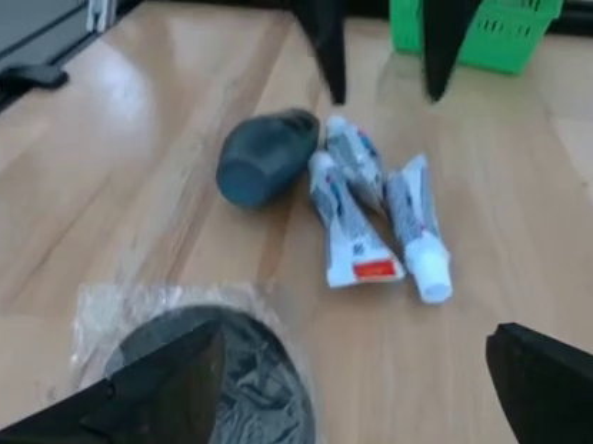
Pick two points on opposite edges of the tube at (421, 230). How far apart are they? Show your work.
True span ≈ 2.1 cm
Opposite edges: (397, 236), (438, 227)
Span in pixels = √((438 - 397)² + (236 - 227)²) = 42 px
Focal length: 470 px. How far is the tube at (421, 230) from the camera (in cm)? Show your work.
Distance from the camera = focal length × true span / span in pixels = 470 × 2.1 / 42 = 23.5 cm
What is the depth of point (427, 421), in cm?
18.2
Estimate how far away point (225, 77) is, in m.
0.392
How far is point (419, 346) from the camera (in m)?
0.207
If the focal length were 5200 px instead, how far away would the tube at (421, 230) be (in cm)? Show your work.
Distance from the camera = focal length × true span / span in pixels = 5200 × 2.1 / 42 = 260.0 cm
